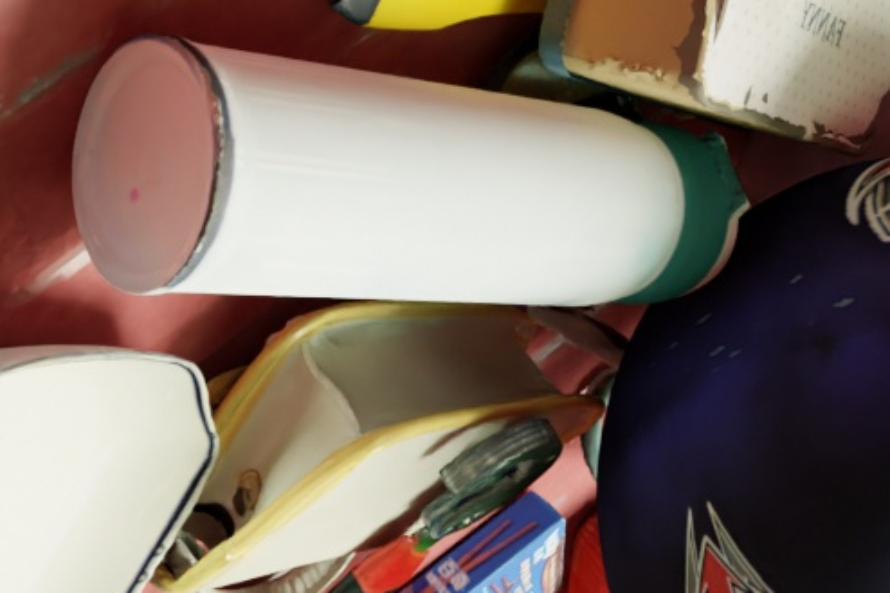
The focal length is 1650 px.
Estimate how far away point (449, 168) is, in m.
0.46
